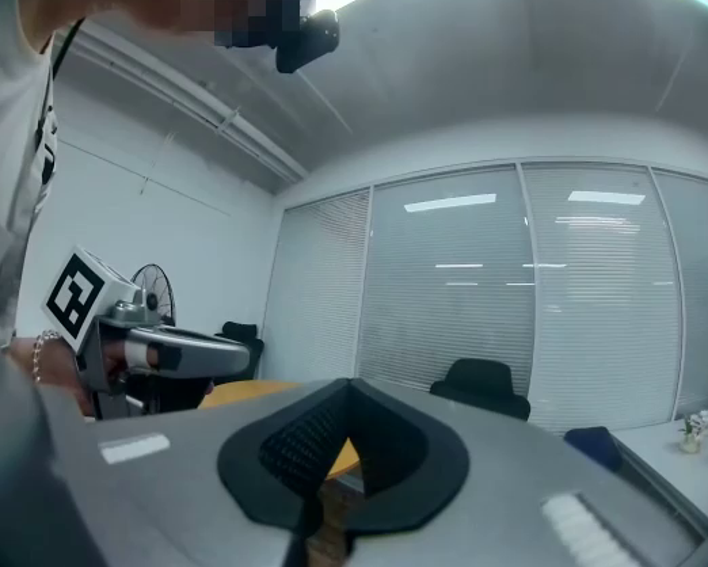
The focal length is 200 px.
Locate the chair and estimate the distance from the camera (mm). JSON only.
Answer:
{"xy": [480, 387], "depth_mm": 867}

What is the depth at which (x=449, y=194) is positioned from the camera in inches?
49.97

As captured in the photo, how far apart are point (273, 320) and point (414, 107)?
2.450 meters

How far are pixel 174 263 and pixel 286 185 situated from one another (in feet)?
5.023

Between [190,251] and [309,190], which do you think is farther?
[309,190]

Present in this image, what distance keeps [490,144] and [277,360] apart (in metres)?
2.460

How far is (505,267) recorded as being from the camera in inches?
39.96

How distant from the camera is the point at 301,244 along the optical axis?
189.0cm

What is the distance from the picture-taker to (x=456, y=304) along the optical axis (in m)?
1.128

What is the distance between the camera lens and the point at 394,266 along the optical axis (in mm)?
1382

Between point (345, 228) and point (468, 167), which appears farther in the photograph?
point (345, 228)

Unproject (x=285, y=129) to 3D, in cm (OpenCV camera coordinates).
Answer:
(-87.1, -198.0, 218.1)

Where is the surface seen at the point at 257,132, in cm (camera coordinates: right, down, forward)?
(-85.1, -133.8, 145.6)

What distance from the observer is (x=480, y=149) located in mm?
1166

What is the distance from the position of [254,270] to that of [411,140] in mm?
1976

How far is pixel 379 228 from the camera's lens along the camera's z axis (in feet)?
4.923

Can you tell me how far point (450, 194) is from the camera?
4.147 ft

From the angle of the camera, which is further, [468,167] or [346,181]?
[346,181]
